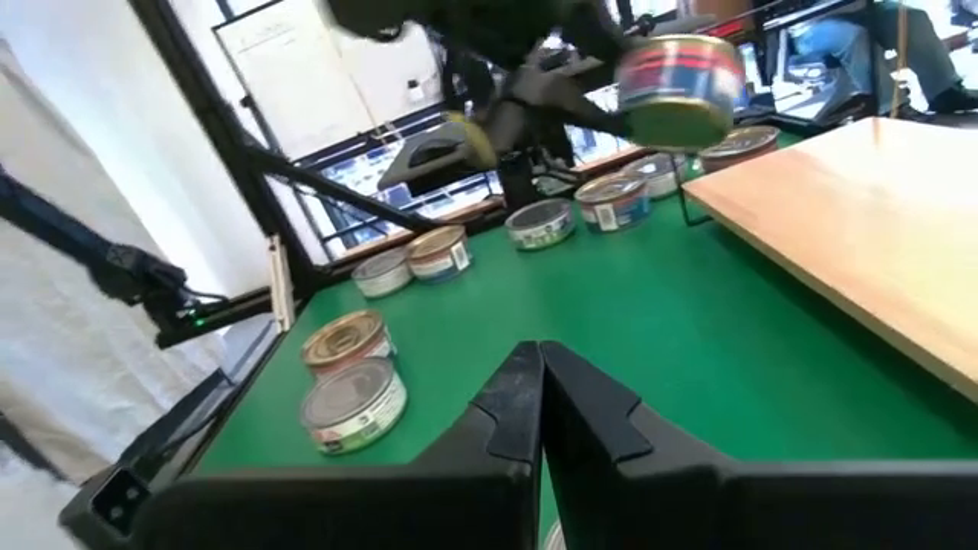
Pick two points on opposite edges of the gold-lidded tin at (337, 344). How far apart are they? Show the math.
True size ≈ 8.6 cm
Endpoints: (301, 355), (387, 330)
Size in pixels = √((387 − 301)² + (355 − 330)²) = 90 px
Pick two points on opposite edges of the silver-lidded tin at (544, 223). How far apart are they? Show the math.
True size ≈ 8.0 cm
Endpoints: (508, 234), (571, 215)
Size in pixels = √((571 − 508)² + (234 − 215)²) = 66 px
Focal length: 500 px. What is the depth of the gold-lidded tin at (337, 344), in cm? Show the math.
Distance = focal length × true size ÷ size in pixels = 500 × 8.6 ÷ 90 = 47.8 cm
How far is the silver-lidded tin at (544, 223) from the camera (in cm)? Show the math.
Distance = focal length × true size ÷ size in pixels = 500 × 8.0 ÷ 66 = 60.6 cm
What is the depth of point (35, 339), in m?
1.637
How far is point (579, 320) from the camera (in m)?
0.432
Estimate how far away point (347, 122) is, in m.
2.951
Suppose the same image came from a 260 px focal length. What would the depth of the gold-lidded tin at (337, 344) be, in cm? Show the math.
Distance = focal length × true size ÷ size in pixels = 260 × 8.6 ÷ 90 = 24.8 cm
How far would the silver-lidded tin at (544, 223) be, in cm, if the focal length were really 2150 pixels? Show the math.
Distance = focal length × true size ÷ size in pixels = 2150 × 8.0 ÷ 66 = 260.6 cm
